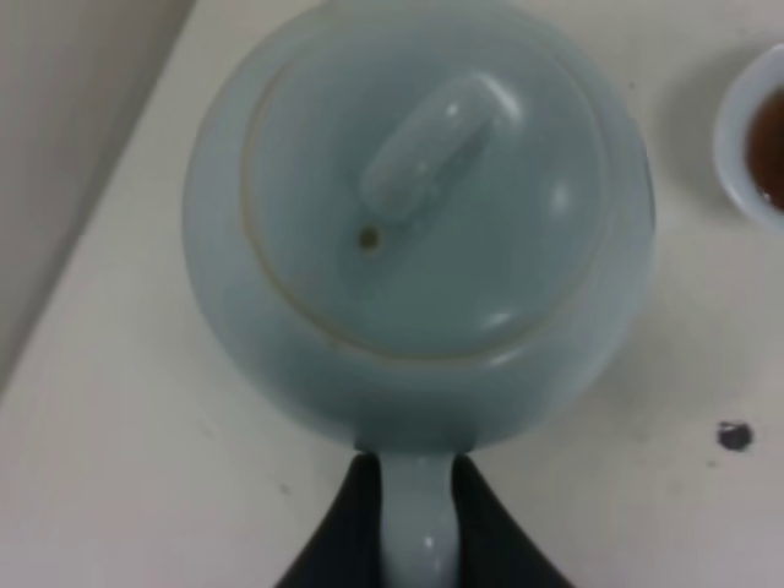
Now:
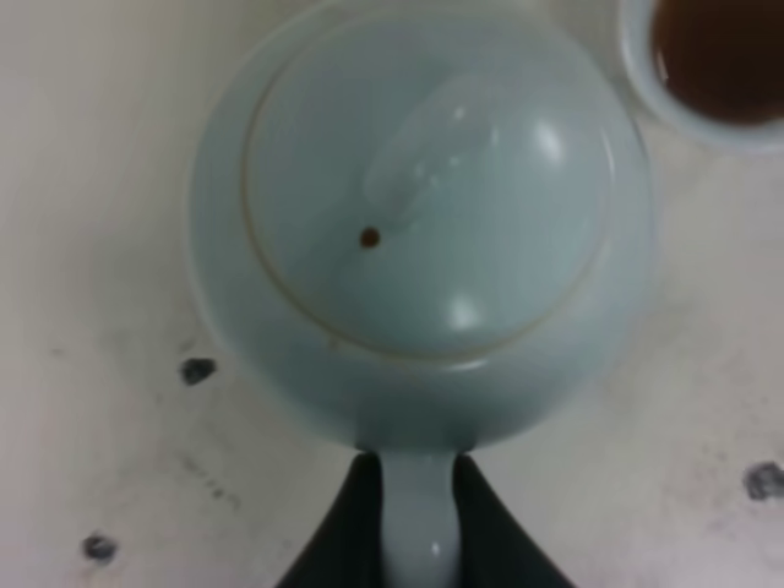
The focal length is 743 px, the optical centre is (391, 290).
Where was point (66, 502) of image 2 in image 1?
out of view
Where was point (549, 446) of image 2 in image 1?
[738, 530]
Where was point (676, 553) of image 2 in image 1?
out of view
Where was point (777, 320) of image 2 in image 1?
out of view
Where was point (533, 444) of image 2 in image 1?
[722, 529]
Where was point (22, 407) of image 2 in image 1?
[270, 543]
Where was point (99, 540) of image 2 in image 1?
out of view
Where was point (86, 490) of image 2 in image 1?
out of view
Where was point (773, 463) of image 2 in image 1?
out of view
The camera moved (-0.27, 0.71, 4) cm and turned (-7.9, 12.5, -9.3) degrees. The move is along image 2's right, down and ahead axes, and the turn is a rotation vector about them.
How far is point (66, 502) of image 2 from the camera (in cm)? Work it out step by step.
Match in image 1: out of view, so can't triangulate
Estimated depth ≈ 24.1 cm
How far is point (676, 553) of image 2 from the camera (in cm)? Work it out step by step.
Match in image 1: out of view, so can't triangulate
Estimated depth ≈ 20.4 cm
